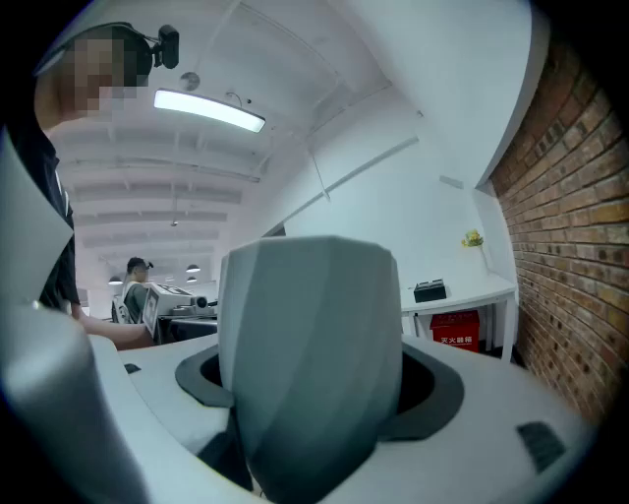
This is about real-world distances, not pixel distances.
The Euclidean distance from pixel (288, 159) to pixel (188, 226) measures 456 cm.
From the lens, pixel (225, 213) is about 451 cm away.
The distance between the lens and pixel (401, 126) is 110 cm.
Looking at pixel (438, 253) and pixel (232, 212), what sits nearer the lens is pixel (438, 253).
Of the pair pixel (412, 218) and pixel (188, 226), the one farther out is pixel (188, 226).
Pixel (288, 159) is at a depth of 226 cm.
